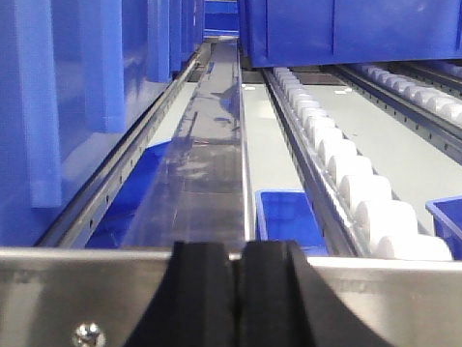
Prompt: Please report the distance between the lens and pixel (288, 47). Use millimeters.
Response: 701mm

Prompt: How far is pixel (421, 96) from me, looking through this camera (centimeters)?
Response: 50.6cm

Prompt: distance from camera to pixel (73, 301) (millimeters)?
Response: 127mm

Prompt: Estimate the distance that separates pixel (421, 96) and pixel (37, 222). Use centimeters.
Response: 43.3cm

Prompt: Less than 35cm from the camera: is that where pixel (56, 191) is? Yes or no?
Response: yes

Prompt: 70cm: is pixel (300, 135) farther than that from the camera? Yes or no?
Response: no

